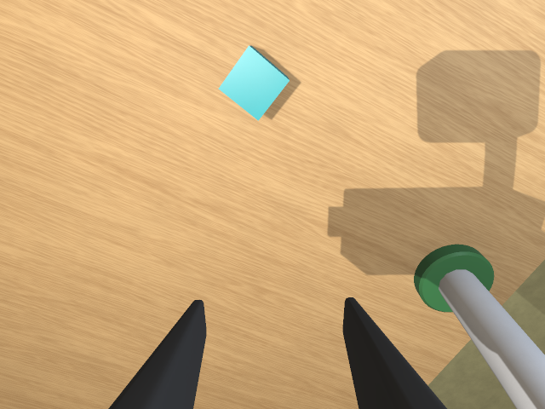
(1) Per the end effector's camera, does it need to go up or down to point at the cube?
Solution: up
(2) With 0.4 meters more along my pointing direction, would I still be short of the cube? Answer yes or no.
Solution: no
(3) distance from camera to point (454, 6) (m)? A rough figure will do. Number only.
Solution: 0.32
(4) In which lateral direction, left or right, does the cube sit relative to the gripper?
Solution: left
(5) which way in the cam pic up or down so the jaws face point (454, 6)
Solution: up
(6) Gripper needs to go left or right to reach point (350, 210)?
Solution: right
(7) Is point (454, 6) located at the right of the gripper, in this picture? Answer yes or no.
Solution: yes
